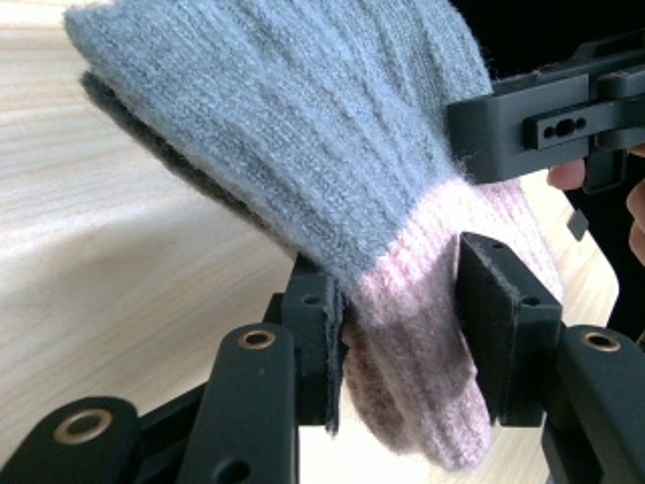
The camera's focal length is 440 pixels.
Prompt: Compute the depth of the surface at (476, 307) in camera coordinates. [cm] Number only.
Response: 8.5

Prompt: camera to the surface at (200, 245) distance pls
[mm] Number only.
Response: 209

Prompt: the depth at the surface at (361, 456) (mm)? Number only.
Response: 208

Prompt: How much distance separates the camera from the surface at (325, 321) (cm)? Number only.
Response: 7.3

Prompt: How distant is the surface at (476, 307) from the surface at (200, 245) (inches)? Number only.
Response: 6.0

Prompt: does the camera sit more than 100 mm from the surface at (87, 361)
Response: Yes.

